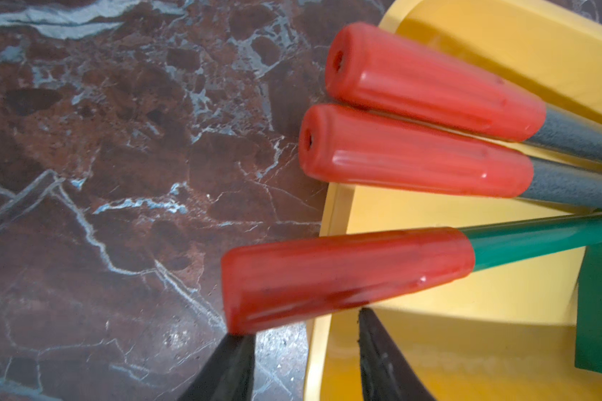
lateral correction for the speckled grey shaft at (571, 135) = right
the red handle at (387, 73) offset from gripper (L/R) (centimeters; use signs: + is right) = +2.7
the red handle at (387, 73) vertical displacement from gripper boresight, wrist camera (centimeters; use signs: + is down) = -8.2
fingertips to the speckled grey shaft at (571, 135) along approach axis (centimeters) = 6.4
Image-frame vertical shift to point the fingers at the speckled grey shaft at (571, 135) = up
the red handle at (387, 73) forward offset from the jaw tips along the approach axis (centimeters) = 2.6
